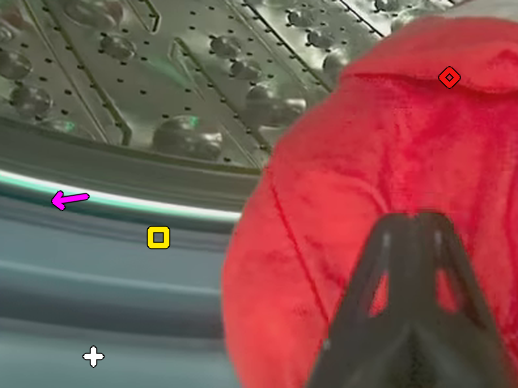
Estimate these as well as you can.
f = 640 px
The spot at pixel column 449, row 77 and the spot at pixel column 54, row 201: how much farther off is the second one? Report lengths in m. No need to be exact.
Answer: 0.05 m
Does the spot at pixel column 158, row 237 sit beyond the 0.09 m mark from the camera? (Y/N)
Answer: Y
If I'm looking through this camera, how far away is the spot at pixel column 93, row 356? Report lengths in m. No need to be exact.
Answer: 0.15 m
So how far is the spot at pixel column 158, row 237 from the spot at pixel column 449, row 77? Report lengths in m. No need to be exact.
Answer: 0.08 m
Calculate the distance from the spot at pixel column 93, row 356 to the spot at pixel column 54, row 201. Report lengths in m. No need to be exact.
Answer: 0.04 m
